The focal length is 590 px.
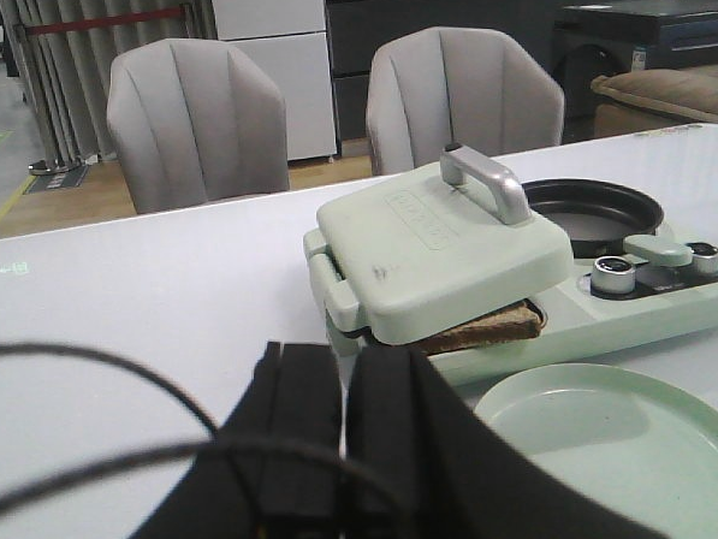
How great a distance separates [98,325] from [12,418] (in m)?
0.141

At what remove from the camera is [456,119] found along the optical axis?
4.836ft

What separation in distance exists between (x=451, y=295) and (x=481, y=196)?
0.463 ft

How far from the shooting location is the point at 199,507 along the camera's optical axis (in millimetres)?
70

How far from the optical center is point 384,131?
135.5 cm

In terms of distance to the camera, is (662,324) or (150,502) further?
(662,324)

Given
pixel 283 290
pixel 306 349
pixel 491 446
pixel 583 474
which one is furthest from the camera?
pixel 283 290

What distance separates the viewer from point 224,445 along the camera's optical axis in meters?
0.079

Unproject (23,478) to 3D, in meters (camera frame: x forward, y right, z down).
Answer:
(0.447, -0.250, 0.155)

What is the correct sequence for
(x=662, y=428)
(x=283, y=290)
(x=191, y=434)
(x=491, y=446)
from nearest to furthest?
(x=491, y=446)
(x=662, y=428)
(x=191, y=434)
(x=283, y=290)

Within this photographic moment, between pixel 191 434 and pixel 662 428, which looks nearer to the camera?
pixel 662 428

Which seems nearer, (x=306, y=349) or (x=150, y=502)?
(x=306, y=349)

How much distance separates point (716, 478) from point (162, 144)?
5.148 feet

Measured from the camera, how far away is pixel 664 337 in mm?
498

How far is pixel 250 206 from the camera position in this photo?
2.964ft

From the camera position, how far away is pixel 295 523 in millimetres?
74

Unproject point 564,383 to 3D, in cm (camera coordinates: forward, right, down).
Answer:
(47.6, 16.3, 9.0)

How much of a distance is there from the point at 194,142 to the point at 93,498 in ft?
4.721

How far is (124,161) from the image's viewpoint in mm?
1553

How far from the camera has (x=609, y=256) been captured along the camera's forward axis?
0.510 meters

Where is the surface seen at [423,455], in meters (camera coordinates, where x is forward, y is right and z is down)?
(0.087, 0.009, 0.027)

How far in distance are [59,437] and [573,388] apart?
0.412 m

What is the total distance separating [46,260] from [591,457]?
693 mm
